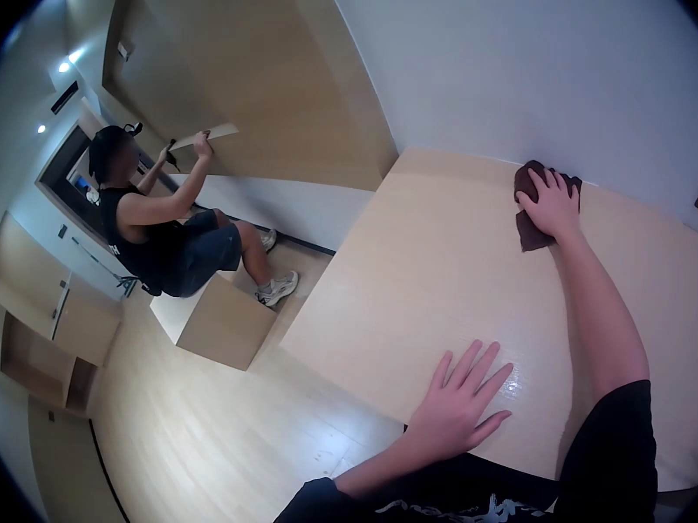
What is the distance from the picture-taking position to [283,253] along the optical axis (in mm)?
1617

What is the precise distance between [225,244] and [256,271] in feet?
0.679

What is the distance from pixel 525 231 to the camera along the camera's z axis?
347 mm

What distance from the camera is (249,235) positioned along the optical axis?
43.29 inches

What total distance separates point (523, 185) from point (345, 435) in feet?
3.482

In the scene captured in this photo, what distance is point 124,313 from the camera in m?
1.842

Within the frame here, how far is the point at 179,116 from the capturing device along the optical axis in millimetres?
1204

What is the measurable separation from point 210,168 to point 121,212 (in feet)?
1.760

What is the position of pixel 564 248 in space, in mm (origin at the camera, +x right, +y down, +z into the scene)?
(288, -17, 273)

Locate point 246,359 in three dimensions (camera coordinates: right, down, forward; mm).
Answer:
(-536, 508, 1259)

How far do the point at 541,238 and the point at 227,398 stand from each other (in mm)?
1439

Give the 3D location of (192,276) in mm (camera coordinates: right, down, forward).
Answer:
(-658, 63, 986)

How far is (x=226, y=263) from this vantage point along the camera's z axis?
1067 mm

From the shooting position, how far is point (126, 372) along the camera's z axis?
52.34 inches

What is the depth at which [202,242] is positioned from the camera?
102.4 cm

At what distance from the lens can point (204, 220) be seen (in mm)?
1216
